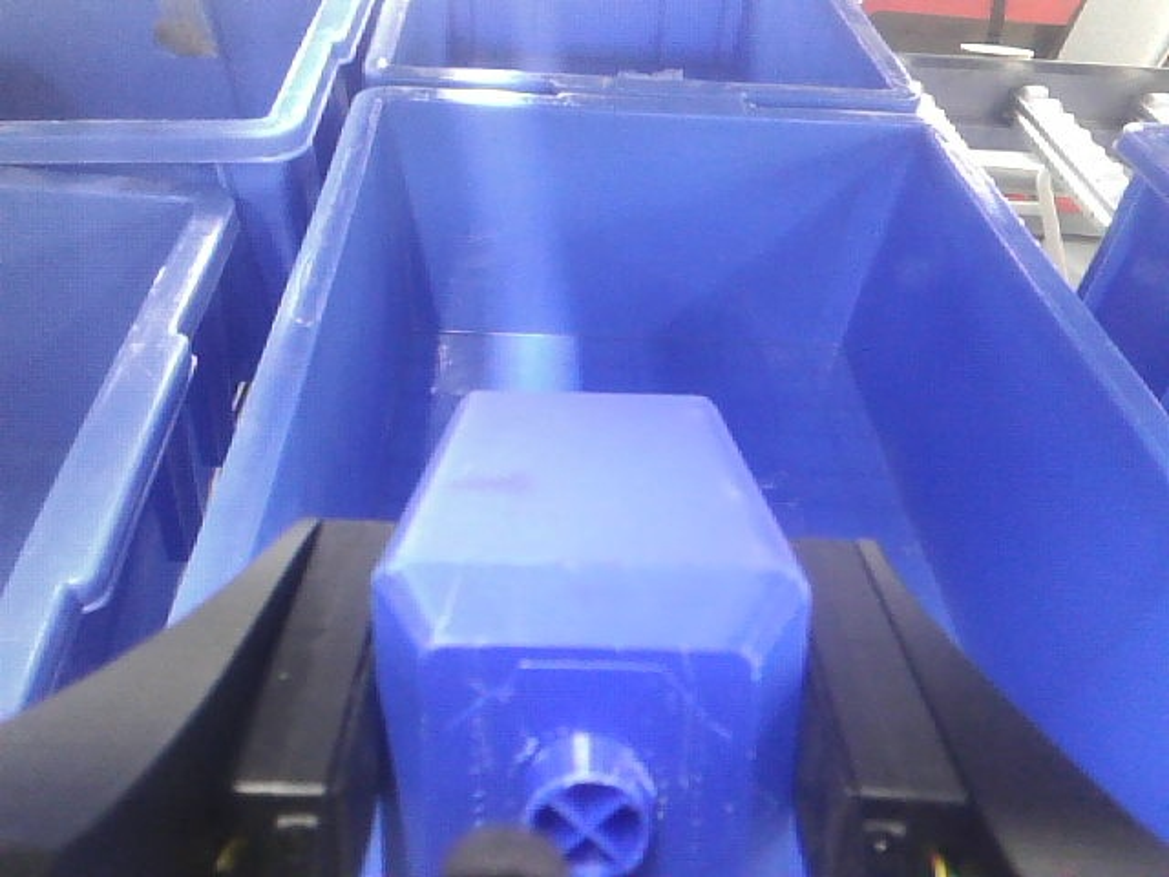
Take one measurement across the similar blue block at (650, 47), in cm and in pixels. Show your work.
True span ≈ 34.4 cm
Opposite edges: (374, 37), (894, 56)
Apparent span = √((894 − 374)² + (56 − 37)²) = 520 px
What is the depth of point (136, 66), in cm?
71.7
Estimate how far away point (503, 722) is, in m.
0.079
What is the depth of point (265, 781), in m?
0.076
